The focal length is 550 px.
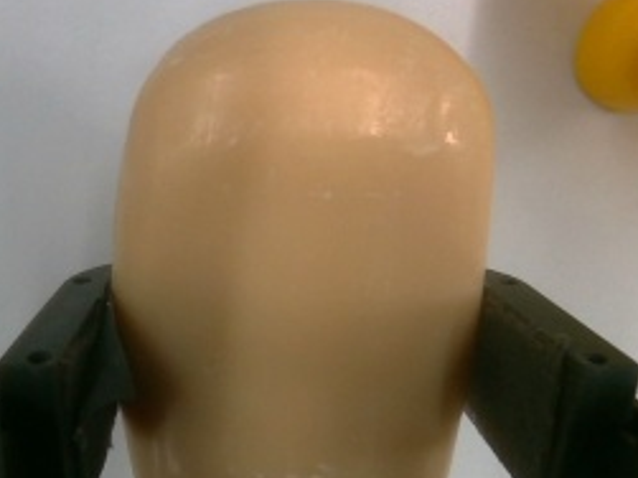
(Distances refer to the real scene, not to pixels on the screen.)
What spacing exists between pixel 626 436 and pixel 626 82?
0.087 m

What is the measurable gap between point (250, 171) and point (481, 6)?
90mm

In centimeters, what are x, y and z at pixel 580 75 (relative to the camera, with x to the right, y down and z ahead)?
(6.1, -3.8, 14.2)

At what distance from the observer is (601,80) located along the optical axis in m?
0.138

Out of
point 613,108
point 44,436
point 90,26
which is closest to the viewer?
point 44,436

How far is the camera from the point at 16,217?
0.414 ft

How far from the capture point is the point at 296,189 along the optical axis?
7.3 cm

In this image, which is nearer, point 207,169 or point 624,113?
point 207,169

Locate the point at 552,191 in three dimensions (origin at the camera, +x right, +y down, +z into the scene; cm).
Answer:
(5.8, -1.2, 15.0)

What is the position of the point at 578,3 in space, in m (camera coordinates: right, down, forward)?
(0.059, -0.054, 0.140)

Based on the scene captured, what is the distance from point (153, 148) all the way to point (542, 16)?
0.105 meters

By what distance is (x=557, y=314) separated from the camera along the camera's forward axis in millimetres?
85

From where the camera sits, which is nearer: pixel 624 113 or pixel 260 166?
pixel 260 166

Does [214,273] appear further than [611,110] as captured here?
No

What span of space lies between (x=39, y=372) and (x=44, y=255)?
0.078 m

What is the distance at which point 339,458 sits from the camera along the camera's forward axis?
82 millimetres

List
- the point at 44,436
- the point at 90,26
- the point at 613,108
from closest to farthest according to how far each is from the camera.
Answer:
the point at 44,436
the point at 90,26
the point at 613,108

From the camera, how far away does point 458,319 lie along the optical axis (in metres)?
0.086

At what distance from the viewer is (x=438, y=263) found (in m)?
0.081

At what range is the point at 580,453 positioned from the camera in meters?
0.075

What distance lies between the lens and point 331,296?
0.250 ft

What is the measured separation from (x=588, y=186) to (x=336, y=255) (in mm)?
101
